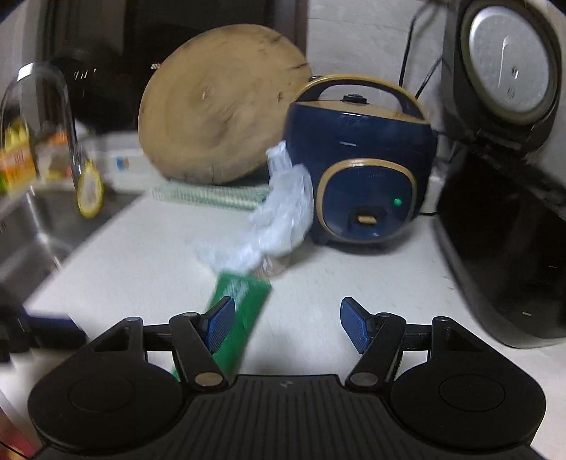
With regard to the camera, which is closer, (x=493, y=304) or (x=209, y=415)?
(x=209, y=415)

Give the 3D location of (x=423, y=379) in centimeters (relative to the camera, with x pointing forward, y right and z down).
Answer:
(5.2, 3.3, 3.4)

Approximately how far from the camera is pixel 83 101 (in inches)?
19.85

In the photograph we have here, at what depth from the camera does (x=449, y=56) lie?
290 mm

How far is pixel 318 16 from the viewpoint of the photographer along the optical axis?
0.36m

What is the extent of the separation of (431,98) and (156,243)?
0.54m

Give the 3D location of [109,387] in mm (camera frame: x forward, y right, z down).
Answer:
(42, -40, 33)

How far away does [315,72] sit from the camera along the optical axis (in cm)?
42.5

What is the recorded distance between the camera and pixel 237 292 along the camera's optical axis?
0.863ft

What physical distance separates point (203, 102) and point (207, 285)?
35.3 cm

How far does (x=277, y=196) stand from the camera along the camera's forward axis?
304 mm

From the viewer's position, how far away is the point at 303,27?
1.261ft

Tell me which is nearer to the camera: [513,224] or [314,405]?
[314,405]

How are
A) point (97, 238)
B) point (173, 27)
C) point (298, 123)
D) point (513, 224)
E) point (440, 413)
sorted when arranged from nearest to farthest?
point (440, 413), point (513, 224), point (298, 123), point (97, 238), point (173, 27)

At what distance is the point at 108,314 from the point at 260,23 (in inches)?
24.28

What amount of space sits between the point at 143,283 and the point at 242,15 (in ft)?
1.93

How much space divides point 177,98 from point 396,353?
0.56 metres

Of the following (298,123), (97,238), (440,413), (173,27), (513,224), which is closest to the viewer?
(440,413)

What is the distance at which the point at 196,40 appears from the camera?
404mm

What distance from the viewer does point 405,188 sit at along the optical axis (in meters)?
0.27

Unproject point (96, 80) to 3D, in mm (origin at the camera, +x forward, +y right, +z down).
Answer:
(447, -487, -406)

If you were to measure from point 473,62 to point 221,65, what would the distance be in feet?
1.46

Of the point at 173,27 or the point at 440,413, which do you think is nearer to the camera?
the point at 440,413
